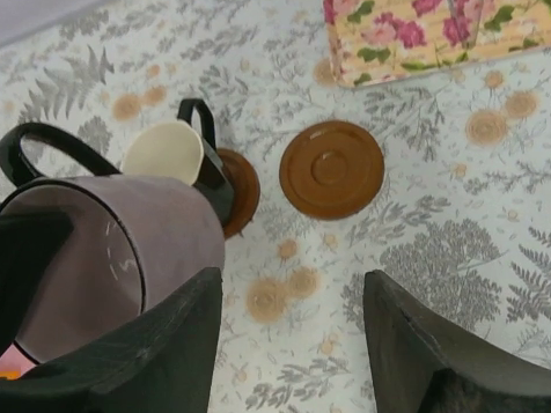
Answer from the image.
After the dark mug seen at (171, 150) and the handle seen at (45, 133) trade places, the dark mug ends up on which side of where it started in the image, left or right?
Left.
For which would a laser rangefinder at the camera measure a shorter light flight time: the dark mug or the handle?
The handle.
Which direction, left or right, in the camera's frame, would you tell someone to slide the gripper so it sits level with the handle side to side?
Left.
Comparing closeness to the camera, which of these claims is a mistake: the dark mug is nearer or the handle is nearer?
The dark mug is nearer.
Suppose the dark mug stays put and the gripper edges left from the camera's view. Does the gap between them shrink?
Yes.
